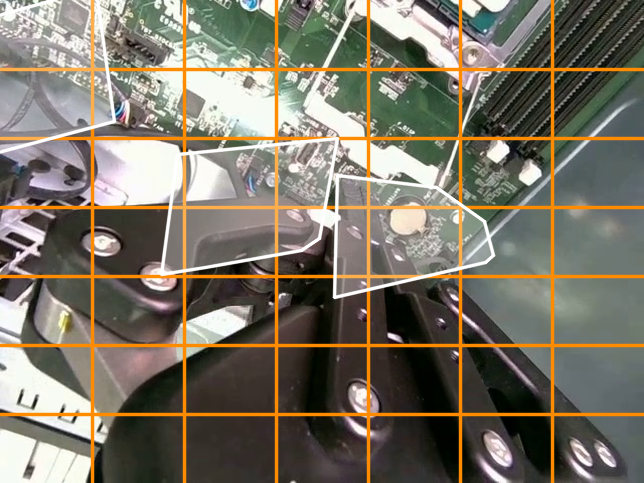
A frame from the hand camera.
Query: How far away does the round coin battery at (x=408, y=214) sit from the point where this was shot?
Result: 21.0cm.
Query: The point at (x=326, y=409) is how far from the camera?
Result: 6.0cm.
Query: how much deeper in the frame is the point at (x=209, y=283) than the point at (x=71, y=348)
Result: 2.6cm.
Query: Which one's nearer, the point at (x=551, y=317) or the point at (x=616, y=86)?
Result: The point at (x=616, y=86).
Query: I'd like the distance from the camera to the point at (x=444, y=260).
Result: 22.3cm.
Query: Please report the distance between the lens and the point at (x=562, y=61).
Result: 17.1cm.
